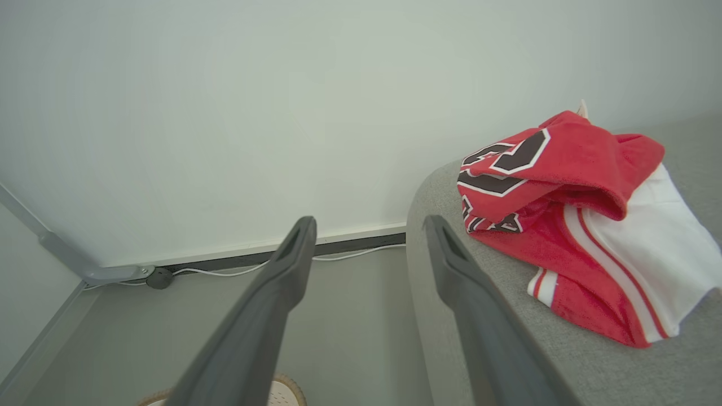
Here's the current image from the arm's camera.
For this image, is the jersey at pixel [569, 226] less than 50cm away from the camera? Yes or no?
yes
For this image, is the point at [129, 276] less than 30cm away from the camera? Yes or no?
no
For this image, is the point at [452, 165] less than 60cm away from the camera? Yes or no?
yes
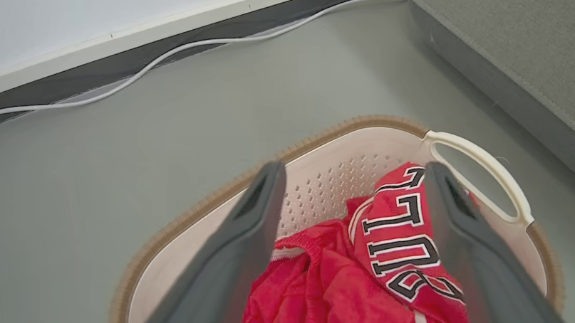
For this image, is the point at [265, 309] less than 20cm away from the camera? Yes or no?
no
For this image, is the point at [280, 30] less than 30cm away from the camera? Yes or no?
no
For this image, is the point at [302, 219] less than 20cm away from the camera? Yes or no?
no
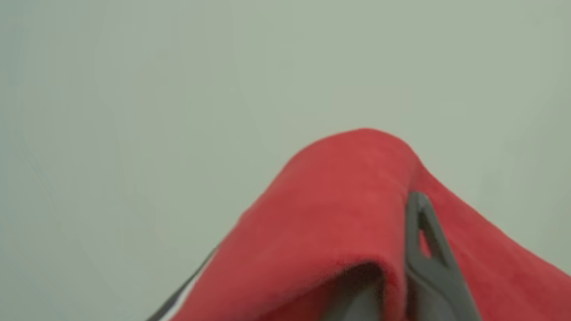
For this image, is the point at [95, 125] less than 63cm away from the camera? Yes or no?
yes
For this image, is the point at [115, 91] less than 100cm away from the camera? Yes or no?
yes
For this image, is the point at [459, 88] less than 20cm away from the camera? Yes or no?
no
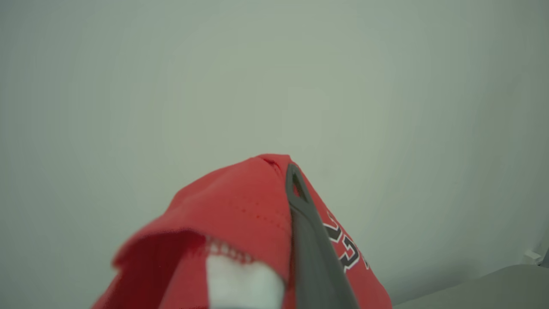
For this image, is the point at [294, 55] less than 78cm away from the camera? Yes or no?
yes
For this image, is the point at [420, 220] less than 70cm away from the camera? Yes or no?
yes
For this image, is the point at [463, 217] less than 100cm away from the camera? Yes or no?
yes
